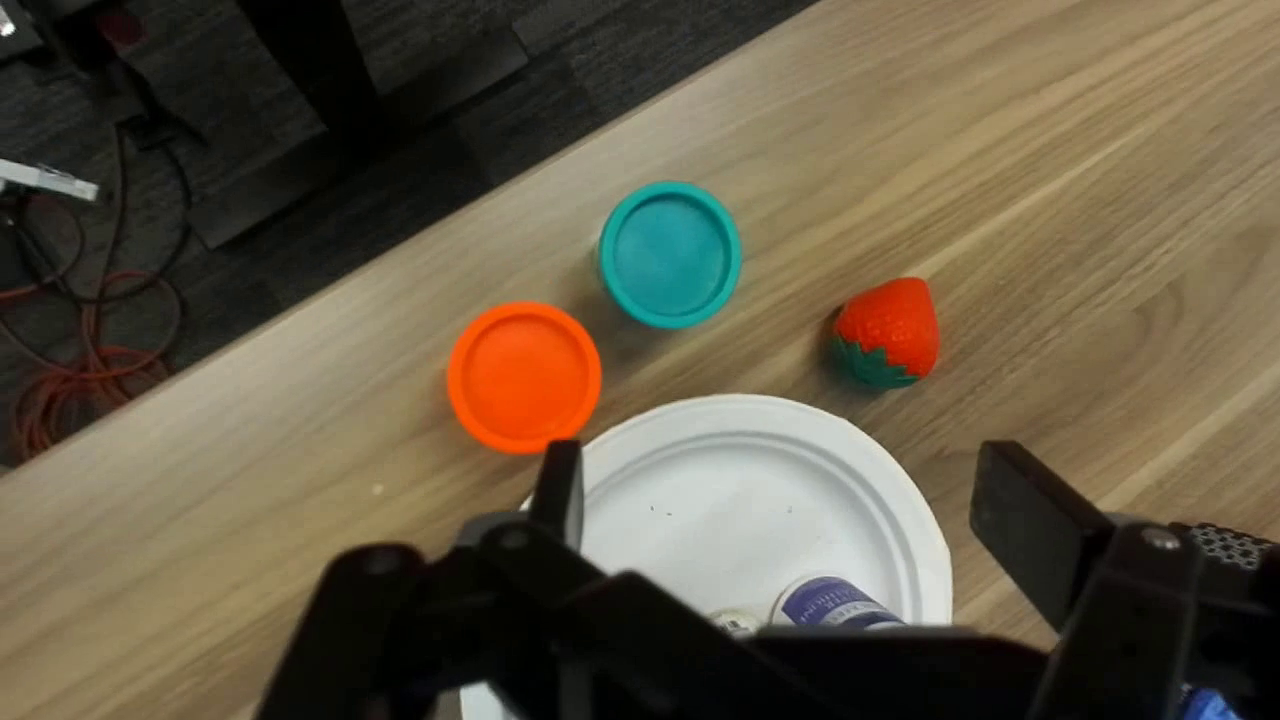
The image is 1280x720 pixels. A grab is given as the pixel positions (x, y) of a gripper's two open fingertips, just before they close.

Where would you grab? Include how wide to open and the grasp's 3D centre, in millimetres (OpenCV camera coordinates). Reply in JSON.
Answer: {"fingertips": [[858, 406], [873, 253]], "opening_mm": 68, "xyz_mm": [98, -15, 323]}

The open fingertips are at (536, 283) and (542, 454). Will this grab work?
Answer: Yes

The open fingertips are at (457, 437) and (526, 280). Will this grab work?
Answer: Yes

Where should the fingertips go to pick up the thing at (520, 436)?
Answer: [[502, 278], [531, 459]]

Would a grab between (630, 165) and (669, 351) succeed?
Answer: Yes

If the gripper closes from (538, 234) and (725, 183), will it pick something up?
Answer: Yes

